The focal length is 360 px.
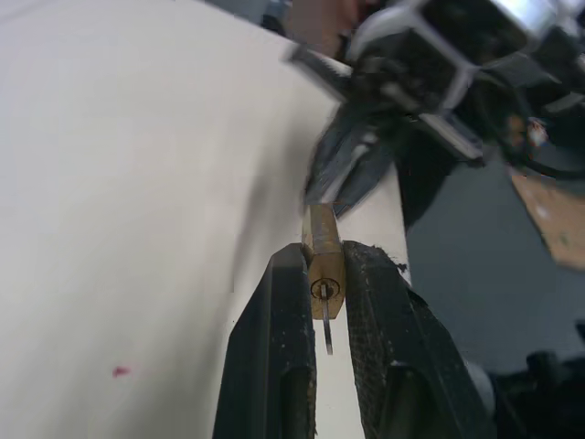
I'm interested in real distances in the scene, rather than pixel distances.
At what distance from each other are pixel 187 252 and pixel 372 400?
16.4 centimetres

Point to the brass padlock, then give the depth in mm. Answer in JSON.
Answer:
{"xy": [323, 262], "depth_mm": 93}

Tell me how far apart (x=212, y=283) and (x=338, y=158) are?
0.324 feet

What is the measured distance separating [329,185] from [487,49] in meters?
0.086

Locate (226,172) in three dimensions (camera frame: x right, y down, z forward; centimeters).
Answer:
(-5.0, -3.6, 27.0)

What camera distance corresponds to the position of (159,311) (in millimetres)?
180

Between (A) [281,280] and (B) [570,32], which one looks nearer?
(A) [281,280]

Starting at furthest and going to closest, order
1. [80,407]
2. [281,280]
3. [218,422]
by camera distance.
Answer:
[80,407] → [281,280] → [218,422]

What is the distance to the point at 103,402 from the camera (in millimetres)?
146

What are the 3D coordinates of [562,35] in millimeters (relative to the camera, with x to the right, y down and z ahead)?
(114, -78, 150)

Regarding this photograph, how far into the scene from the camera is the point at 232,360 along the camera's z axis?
2.40 inches

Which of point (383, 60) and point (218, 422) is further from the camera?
point (383, 60)

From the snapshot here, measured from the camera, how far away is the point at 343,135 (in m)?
0.171

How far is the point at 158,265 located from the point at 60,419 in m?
0.081

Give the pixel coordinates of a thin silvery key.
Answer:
[325,331]

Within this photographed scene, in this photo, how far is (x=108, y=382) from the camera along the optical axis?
0.151 m

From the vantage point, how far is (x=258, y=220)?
249 mm

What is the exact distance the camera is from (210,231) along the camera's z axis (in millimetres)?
227

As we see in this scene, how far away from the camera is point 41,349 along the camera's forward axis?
0.149 metres
